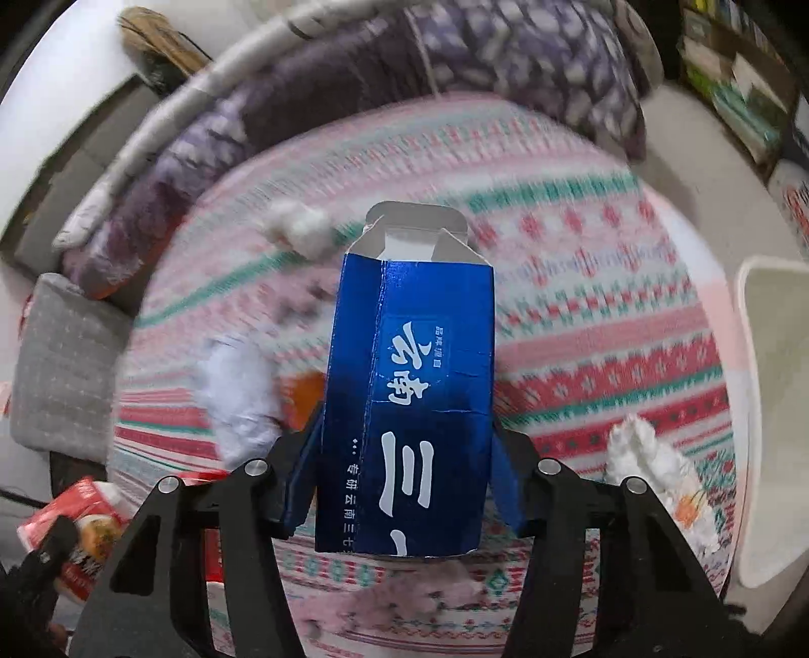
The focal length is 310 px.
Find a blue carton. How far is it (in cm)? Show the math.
Location: (405, 444)
Opposite edges: (328, 374), (491, 384)
Apparent size = √((491 - 328)² + (384 - 374)²) = 163 px
Real size ≈ 5.3 cm
Distance = focal length · real size / apparent size = 310 · 5.3 / 163 = 10.1 cm
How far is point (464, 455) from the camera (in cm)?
9.3
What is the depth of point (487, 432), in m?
0.095
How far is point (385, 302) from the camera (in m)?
0.104
